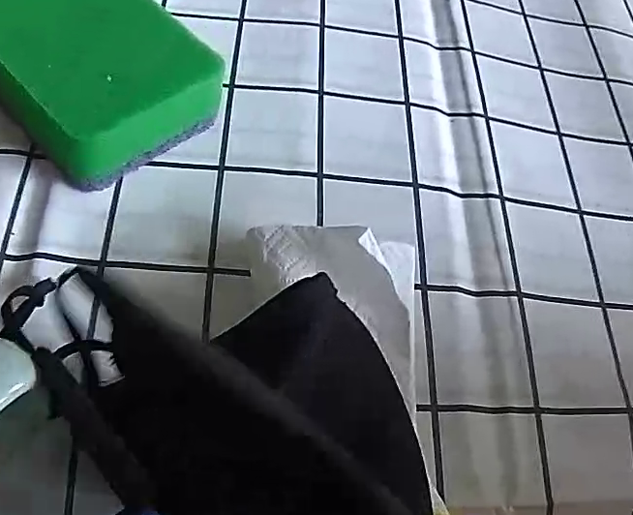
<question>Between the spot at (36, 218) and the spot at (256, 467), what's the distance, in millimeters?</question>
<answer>155 mm</answer>
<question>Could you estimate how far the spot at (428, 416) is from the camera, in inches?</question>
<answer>9.2 in</answer>
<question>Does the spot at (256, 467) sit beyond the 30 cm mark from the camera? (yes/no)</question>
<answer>No</answer>
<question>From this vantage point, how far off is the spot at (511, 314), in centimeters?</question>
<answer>26.2 cm</answer>
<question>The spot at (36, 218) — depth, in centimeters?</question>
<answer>25.1 cm</answer>
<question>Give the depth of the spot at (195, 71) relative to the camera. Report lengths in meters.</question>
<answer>0.264 m</answer>
